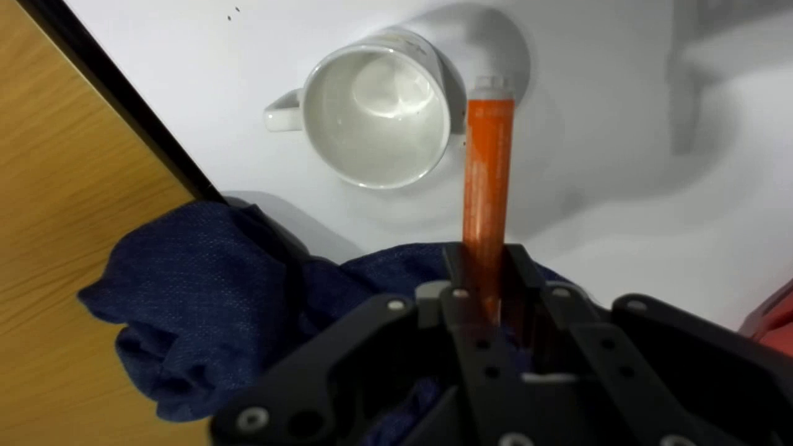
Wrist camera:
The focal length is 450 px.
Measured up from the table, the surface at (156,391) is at 6.8 cm.
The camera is 34.7 cm above the table.
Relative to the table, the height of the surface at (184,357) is 10.1 cm.
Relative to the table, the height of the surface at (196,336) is 11.1 cm.
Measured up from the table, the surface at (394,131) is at 2.8 cm.
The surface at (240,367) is 13.2 cm above the table.
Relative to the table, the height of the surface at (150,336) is 8.8 cm.
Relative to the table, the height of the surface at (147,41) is 0.0 cm.
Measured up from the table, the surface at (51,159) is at 0.0 cm.
